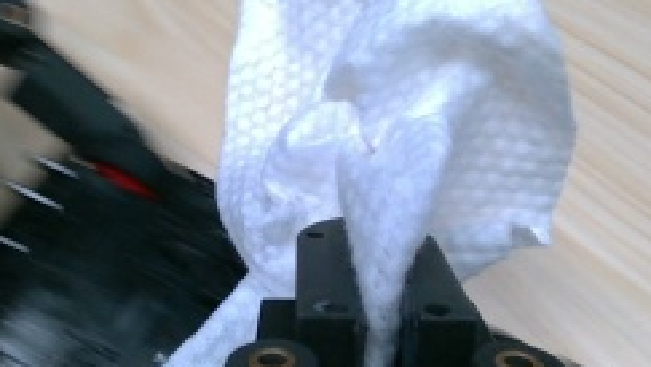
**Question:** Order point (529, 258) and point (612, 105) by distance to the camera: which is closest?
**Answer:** Point (529, 258).

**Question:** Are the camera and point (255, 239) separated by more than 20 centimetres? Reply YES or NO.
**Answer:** NO.

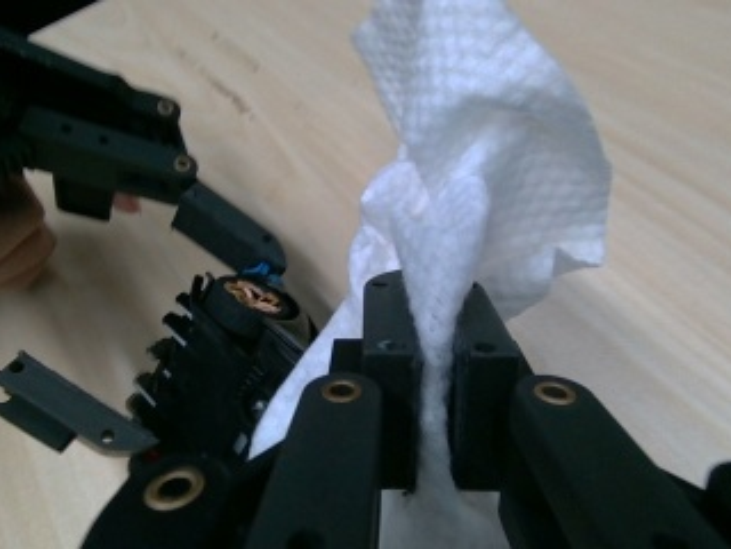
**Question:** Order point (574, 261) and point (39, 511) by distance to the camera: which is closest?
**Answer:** Point (574, 261).

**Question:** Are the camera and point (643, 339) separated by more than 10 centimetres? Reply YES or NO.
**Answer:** YES.

